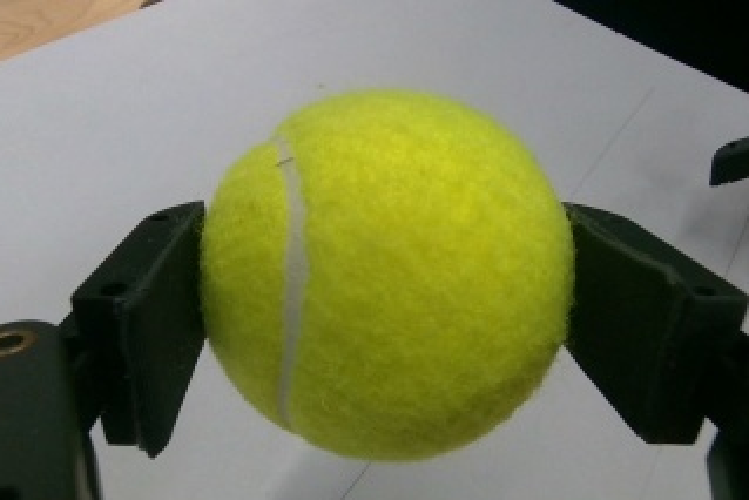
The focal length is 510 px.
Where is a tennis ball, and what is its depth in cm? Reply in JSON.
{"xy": [386, 235], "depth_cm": 7.8}
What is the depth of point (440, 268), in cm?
7.8
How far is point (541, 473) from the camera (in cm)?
20.1
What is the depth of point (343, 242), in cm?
7.8
